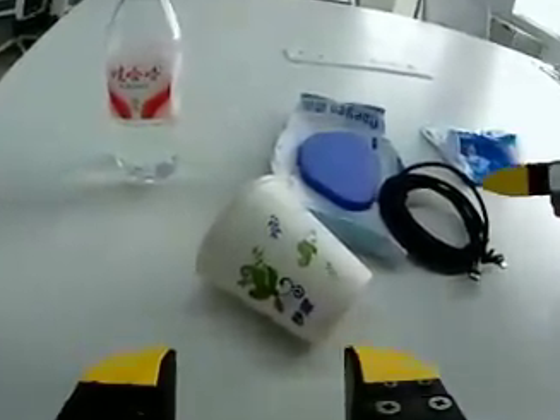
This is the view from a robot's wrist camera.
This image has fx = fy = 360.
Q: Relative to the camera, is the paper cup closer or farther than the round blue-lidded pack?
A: closer
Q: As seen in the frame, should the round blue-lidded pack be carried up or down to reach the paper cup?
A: down
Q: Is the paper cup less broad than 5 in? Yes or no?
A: yes
